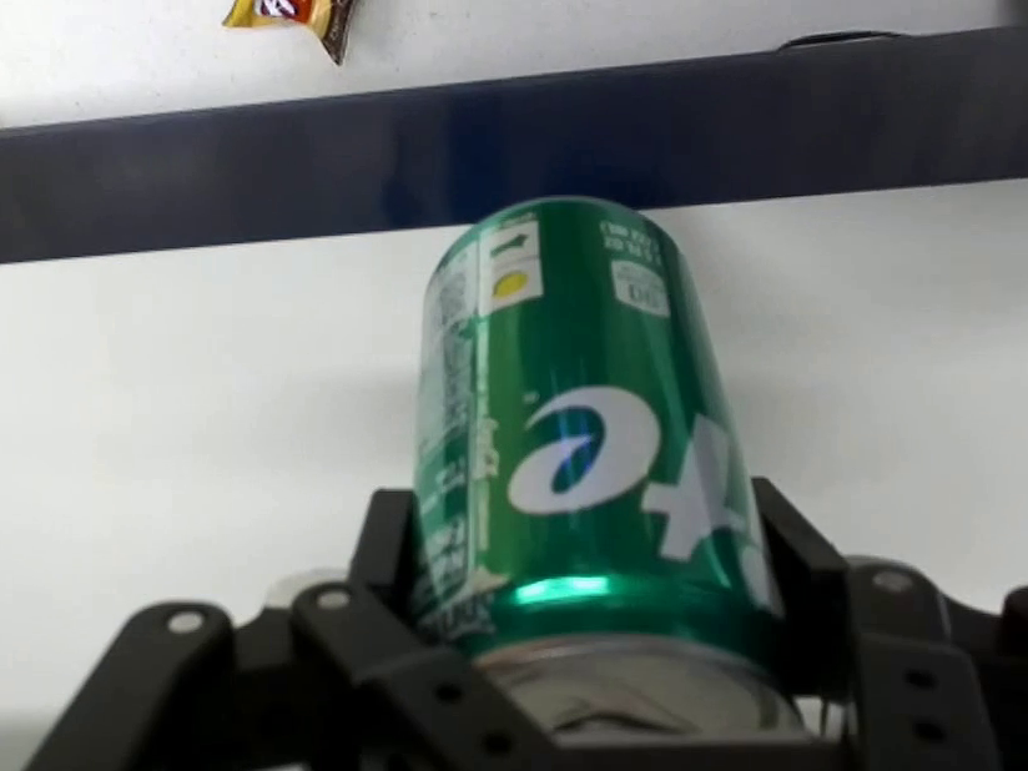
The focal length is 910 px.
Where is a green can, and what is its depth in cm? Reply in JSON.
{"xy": [594, 585], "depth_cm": 12.3}
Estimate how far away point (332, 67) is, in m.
0.860
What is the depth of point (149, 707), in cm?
10.1
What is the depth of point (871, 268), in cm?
22.1
